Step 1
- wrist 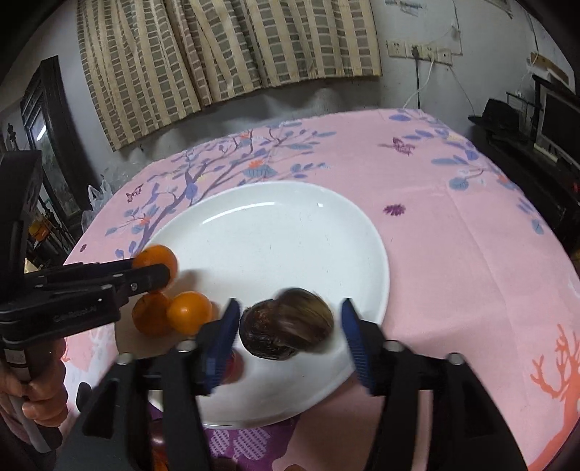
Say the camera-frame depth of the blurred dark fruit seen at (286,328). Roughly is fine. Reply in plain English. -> It's roughly 123 mm from the lens.
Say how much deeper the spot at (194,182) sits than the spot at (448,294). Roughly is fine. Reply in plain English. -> Roughly 247 mm.
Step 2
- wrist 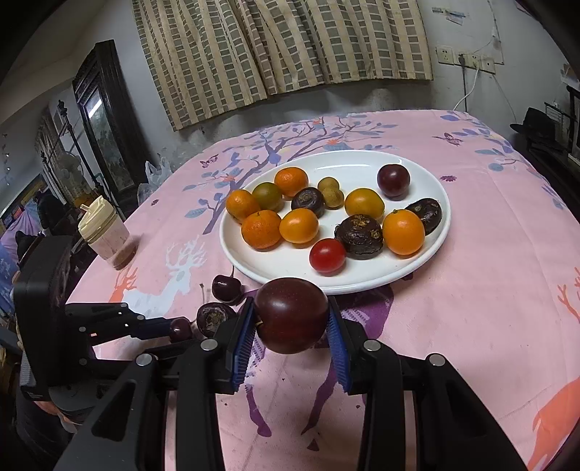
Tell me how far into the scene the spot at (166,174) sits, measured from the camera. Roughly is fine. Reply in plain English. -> Somewhere near 1162 mm.
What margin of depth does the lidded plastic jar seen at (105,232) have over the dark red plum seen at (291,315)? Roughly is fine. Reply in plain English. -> Close to 182 mm.
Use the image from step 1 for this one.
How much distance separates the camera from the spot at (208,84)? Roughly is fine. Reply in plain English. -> I'd estimate 695 mm.
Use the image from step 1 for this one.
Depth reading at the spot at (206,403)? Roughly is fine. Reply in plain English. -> About 119 mm.
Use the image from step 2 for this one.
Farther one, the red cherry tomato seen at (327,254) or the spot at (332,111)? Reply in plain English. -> Probably the spot at (332,111).
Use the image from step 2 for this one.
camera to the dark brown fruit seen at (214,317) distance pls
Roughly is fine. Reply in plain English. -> Depth: 176 mm.
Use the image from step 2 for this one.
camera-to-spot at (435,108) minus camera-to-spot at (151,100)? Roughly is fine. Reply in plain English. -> Just about -303 mm.
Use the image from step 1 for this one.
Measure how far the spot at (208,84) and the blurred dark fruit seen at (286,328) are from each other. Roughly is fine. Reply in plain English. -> Estimated: 977 mm.
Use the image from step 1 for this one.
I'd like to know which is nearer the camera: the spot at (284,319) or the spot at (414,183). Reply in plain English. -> The spot at (284,319) is in front.
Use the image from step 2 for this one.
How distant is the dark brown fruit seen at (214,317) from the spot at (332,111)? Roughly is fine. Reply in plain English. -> My estimate is 1098 mm.
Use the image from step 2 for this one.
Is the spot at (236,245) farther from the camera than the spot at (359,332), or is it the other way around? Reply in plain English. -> The spot at (236,245) is farther.
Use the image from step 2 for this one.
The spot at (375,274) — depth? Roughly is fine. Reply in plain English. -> 175 mm or so.
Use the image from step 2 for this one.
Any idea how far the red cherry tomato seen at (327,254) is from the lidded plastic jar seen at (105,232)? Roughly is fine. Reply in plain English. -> My estimate is 355 mm.
